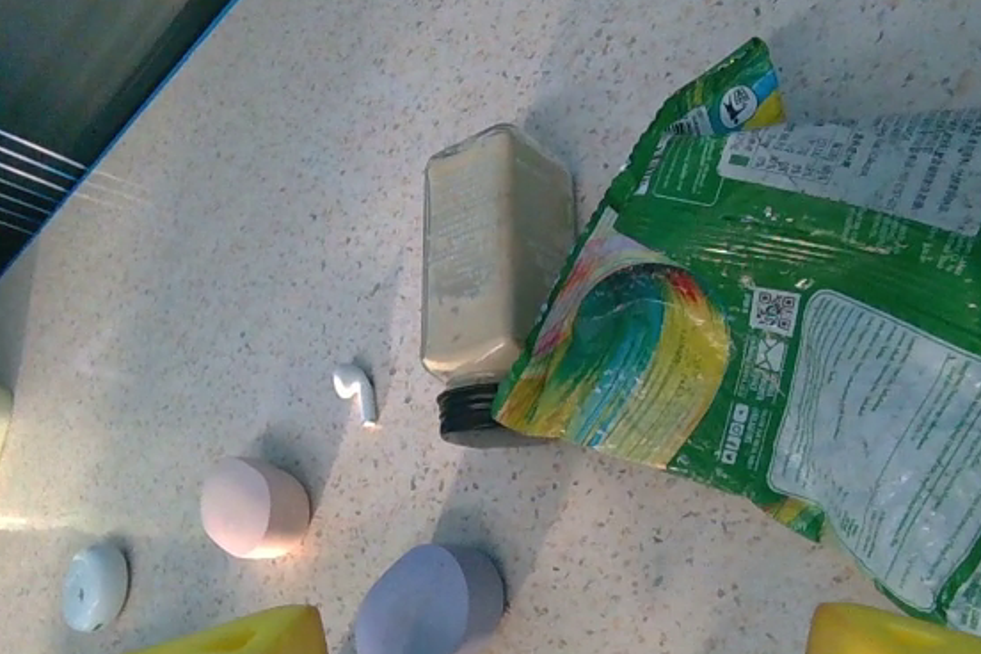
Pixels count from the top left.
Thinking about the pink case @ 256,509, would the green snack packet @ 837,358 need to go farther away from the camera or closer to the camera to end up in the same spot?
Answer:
farther
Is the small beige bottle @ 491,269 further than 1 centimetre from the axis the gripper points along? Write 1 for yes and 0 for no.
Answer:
1
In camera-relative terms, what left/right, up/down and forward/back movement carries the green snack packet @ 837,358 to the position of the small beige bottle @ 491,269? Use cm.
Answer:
left 8.9 centimetres, up 3.1 centimetres and forward 5.7 centimetres
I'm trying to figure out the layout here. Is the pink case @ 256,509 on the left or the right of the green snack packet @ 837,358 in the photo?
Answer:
left
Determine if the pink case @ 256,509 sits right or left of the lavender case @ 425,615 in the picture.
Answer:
left
